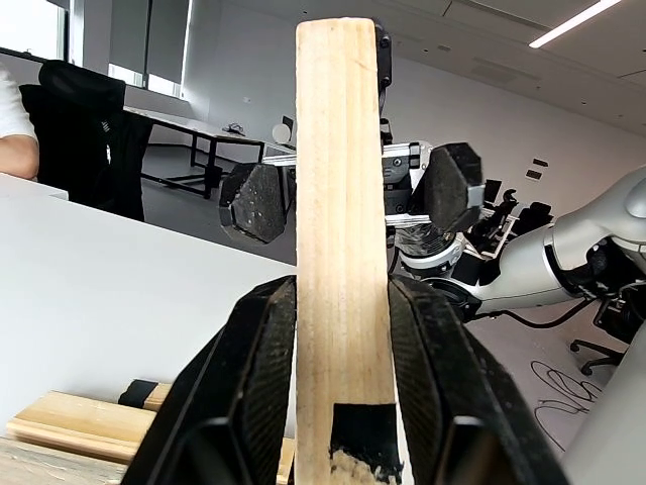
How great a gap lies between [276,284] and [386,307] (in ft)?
0.111

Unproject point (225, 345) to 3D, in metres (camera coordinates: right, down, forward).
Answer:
(-0.022, 0.017, 0.063)

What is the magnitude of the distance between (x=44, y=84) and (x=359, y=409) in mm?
1512

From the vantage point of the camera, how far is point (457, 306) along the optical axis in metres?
0.333

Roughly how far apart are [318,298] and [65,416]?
0.267 meters

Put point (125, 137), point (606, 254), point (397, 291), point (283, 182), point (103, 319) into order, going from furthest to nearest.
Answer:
1. point (125, 137)
2. point (103, 319)
3. point (606, 254)
4. point (283, 182)
5. point (397, 291)

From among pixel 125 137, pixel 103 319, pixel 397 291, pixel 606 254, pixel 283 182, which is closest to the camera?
pixel 397 291

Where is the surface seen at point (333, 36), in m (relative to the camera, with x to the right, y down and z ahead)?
(0.000, -0.081, 0.111)

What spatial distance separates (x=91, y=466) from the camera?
206mm

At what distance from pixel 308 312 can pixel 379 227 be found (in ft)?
0.115

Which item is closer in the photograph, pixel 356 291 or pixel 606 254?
pixel 356 291

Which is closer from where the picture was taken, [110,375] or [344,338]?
[344,338]

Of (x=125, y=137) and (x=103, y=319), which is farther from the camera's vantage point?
(x=125, y=137)

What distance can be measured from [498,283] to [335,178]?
285 mm

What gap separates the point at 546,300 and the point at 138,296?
0.493 meters

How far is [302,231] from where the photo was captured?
0.324 ft

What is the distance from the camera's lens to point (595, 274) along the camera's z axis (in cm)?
27.6

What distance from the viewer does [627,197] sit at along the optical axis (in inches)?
10.00

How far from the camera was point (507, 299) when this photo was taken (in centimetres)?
32.3

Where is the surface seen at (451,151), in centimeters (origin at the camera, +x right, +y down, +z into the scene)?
(4.9, -4.6, 12.7)

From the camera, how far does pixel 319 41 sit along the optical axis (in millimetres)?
111

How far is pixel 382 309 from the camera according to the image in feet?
0.301

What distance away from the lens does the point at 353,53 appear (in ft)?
0.359
